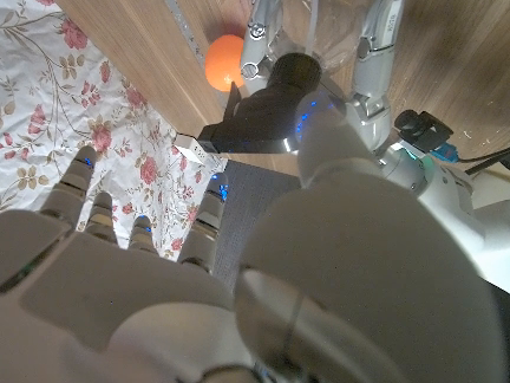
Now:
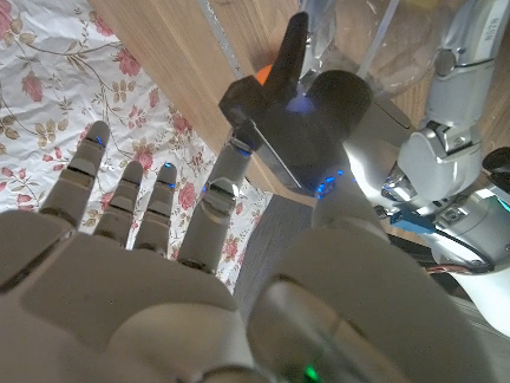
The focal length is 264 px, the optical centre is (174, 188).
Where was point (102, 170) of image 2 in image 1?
[59, 154]
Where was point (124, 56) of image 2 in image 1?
[69, 27]
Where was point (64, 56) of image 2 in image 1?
[0, 29]
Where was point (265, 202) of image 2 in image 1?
[221, 168]
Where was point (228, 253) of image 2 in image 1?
[191, 220]
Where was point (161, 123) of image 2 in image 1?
[115, 98]
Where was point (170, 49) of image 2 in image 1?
[120, 19]
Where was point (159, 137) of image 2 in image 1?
[116, 113]
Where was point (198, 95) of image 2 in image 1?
[152, 67]
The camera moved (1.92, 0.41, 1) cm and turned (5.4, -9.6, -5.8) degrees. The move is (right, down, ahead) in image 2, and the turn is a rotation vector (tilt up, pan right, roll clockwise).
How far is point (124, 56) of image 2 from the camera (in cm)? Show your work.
Match in image 1: (69, 27)
Lens distortion: small, but non-square pixels can throw off triangulation
Estimated depth: about 58.0 cm
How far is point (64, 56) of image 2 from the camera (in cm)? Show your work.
Match in image 1: (0, 29)
Lens distortion: small, but non-square pixels can throw off triangulation
Estimated depth: about 49.9 cm
